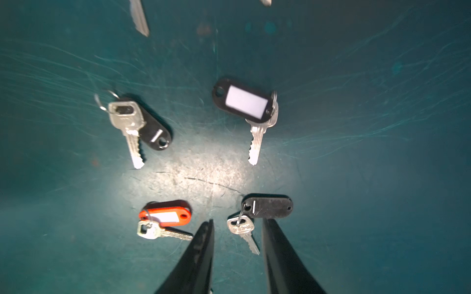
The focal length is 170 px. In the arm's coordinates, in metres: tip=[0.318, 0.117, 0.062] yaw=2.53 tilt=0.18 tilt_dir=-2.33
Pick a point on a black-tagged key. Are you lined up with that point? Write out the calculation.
Black-tagged key: pixel (238, 99)
Going straight down, the gripper lands at: (233, 183)
Gap right in the picture ≈ 0.003 m
Gap up in the picture ≈ 0.069 m
Picture right, in the arm's axes = (cos(yaw), sin(yaw)) = (cos(2.53), sin(2.53)) = (-0.819, 0.574)
Picture up, in the arm's axes = (-sin(yaw), cos(yaw)) = (-0.574, -0.819)
Move = gap right × picture right + gap up × picture up = 0.003 × (-0.819, 0.574) + 0.069 × (-0.574, -0.819) = (-0.042, -0.055) m
Goal = tip + move = (0.318, 0.117) + (-0.042, -0.055) = (0.276, 0.062) m
Length of the move = √((-0.042)² + (-0.055)²) = 0.069 m
Lined up (within 0.02 m)? 0.069 ≥ 0.02, so no
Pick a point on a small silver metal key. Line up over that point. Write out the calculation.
Small silver metal key: pixel (246, 227)
Going straight down, the gripper lands at: (233, 183)
Gap right in the picture ≈ 0.012 m
Gap up in the picture ≈ -0.044 m
Picture right, in the arm's axes = (cos(yaw), sin(yaw)) = (cos(2.53), sin(2.53)) = (-0.819, 0.574)
Picture up, in the arm's axes = (-sin(yaw), cos(yaw)) = (-0.574, -0.819)
Move = gap right × picture right + gap up × picture up = 0.012 × (-0.819, 0.574) + (-0.044) × (-0.574, -0.819) = (0.015, 0.043) m
Goal = tip + move = (0.318, 0.117) + (0.015, 0.043) = (0.333, 0.160) m
Length of the move = √(0.015² + 0.043²) = 0.046 m
Lined up already (within 0.02 m)? 0.046 ≥ 0.02, so no
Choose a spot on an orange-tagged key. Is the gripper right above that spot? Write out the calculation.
Orange-tagged key: pixel (175, 215)
Going straight down, the gripper lands at: (233, 183)
Gap right in the picture ≈ -0.053 m
Gap up in the picture ≈ -0.029 m
Picture right, in the arm's axes = (cos(yaw), sin(yaw)) = (cos(2.53), sin(2.53)) = (-0.819, 0.574)
Picture up, in the arm's axes = (-sin(yaw), cos(yaw)) = (-0.574, -0.819)
Move = gap right × picture right + gap up × picture up = -0.053 × (-0.819, 0.574) + (-0.029) × (-0.574, -0.819) = (0.060, -0.007) m
Goal = tip + move = (0.318, 0.117) + (0.060, -0.007) = (0.378, 0.110) m
Length of the move = √(0.060² + (-0.007)²) = 0.060 m
Lined up (within 0.02 m)? 0.060 ≥ 0.02, so no
